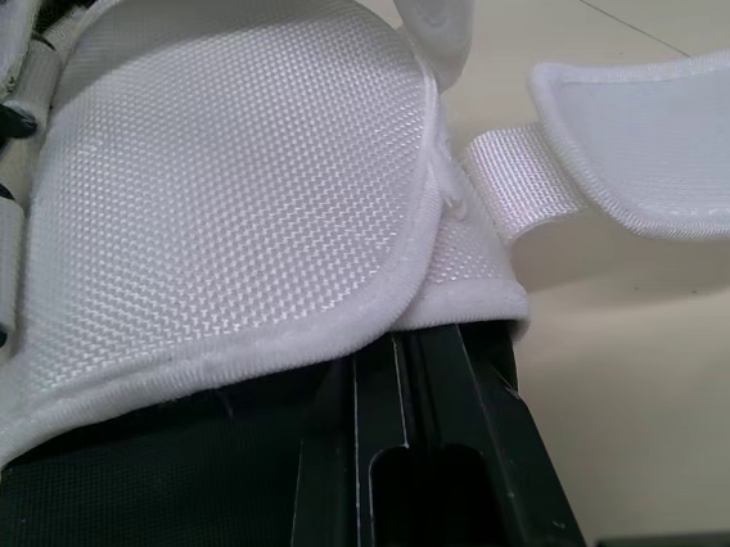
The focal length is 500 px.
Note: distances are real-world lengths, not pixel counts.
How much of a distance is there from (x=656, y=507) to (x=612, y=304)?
0.046 metres

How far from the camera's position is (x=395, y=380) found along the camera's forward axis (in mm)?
67

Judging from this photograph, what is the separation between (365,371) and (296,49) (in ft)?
0.231

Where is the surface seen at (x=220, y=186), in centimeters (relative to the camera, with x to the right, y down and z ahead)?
(-2.5, -1.5, 8.8)

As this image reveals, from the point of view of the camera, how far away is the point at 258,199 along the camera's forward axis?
0.087m

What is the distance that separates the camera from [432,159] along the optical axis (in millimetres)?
99

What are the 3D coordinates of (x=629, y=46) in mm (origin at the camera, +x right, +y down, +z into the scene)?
(115, -98, 218)

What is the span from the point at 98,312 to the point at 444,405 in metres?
0.056

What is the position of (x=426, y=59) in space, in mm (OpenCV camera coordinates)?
(13, -46, 110)

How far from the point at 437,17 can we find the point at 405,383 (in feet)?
0.244

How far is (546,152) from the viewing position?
119mm

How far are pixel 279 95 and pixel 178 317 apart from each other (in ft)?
0.158

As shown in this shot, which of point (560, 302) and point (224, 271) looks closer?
point (224, 271)

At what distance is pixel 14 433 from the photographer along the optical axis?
0.079m

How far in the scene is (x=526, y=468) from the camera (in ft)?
0.192

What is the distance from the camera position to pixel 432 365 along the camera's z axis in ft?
0.221

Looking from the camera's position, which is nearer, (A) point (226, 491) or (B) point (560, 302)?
(A) point (226, 491)

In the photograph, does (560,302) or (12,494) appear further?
(560,302)

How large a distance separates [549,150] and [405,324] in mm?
68

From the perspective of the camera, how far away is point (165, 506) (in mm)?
78

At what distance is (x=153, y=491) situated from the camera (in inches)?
3.08
